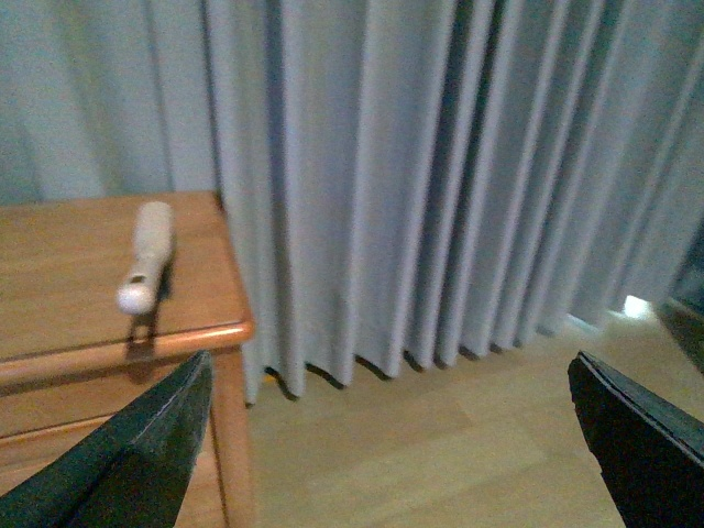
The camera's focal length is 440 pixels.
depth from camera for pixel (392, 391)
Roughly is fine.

about 43 inches

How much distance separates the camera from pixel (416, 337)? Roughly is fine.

about 43 inches

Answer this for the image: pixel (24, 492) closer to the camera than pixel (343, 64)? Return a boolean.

true

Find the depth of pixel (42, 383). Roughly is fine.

about 16 inches

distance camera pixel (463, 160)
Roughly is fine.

about 34 inches

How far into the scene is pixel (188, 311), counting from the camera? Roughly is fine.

about 18 inches

